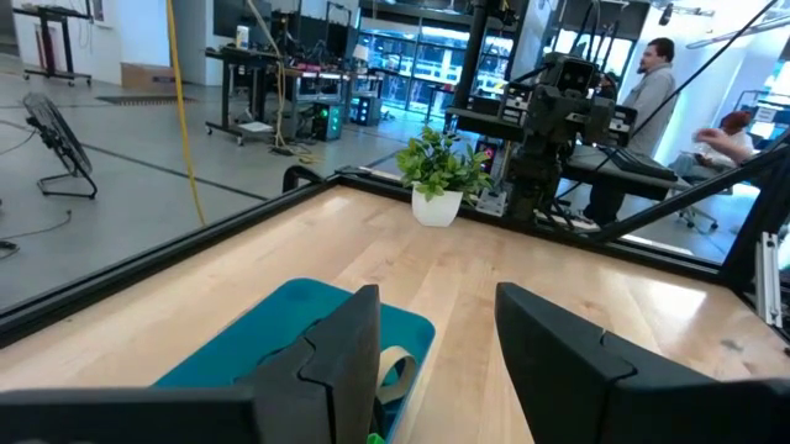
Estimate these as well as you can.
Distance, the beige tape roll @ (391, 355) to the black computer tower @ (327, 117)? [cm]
I'd say 476.0 centimeters.
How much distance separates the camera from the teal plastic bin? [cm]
Approximately 32.8 centimeters.
